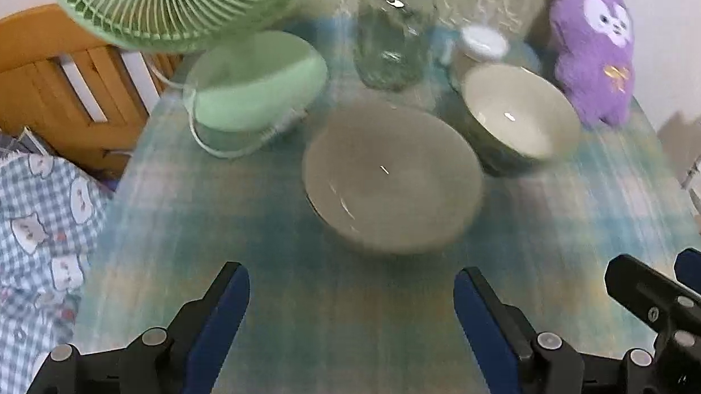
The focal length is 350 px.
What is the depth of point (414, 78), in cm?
38.1
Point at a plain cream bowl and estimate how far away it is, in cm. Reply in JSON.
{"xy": [391, 178], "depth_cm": 28.1}
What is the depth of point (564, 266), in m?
0.267
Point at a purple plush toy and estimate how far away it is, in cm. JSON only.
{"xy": [589, 17], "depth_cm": 32.2}
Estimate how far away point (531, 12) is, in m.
0.419
